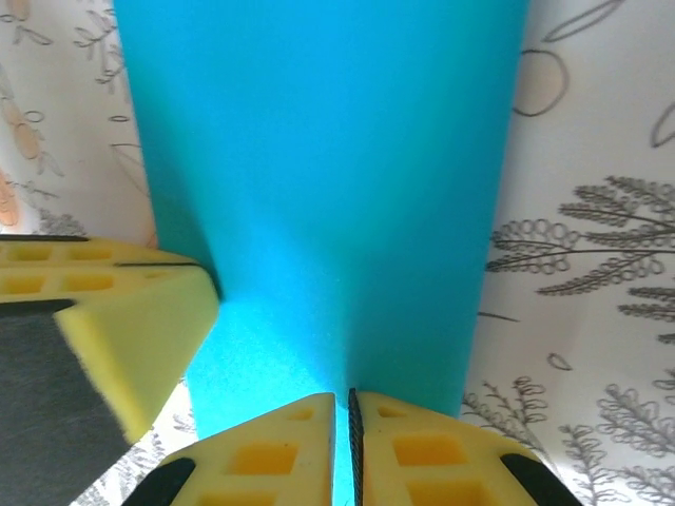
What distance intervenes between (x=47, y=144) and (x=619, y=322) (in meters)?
0.159

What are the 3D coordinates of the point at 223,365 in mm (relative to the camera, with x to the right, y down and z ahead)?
(-36, 34, 124)

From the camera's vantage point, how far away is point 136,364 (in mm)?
87

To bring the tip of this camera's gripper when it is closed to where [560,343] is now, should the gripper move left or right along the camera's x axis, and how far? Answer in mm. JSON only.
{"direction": "right", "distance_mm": 38}

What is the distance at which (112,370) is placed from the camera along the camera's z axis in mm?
82

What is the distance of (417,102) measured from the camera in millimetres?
68

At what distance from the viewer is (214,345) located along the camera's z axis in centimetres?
12.3

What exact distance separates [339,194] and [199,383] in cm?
8.9

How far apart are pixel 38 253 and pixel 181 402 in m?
0.074

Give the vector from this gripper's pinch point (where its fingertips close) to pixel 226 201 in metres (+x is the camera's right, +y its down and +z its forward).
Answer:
(-0.029, -0.048, 0.005)

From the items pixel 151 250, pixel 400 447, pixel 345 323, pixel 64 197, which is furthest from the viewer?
pixel 64 197

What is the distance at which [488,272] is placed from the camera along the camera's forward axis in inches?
2.95

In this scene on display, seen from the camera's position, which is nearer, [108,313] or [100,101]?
[108,313]

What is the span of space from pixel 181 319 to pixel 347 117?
62 mm

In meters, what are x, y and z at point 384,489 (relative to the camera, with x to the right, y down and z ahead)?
(0.006, 0.032, 0.055)

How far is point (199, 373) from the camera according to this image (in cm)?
13.3

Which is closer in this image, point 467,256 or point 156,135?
point 467,256

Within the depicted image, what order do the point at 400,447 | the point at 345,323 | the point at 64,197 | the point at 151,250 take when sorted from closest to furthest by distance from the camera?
the point at 400,447 → the point at 345,323 → the point at 151,250 → the point at 64,197

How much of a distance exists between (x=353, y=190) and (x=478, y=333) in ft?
0.122

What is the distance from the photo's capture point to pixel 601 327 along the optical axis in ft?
0.226

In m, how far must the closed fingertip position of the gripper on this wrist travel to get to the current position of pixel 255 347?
0.033

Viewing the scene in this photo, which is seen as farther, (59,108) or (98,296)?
(59,108)

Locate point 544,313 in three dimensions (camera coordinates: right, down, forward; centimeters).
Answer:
(3.6, 1.1, 7.3)

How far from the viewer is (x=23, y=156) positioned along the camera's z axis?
13.9 cm

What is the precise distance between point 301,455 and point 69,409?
50 mm

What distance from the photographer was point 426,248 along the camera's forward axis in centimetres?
7.6

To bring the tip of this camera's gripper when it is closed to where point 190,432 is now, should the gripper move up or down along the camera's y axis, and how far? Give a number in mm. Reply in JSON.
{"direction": "down", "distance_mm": 34}
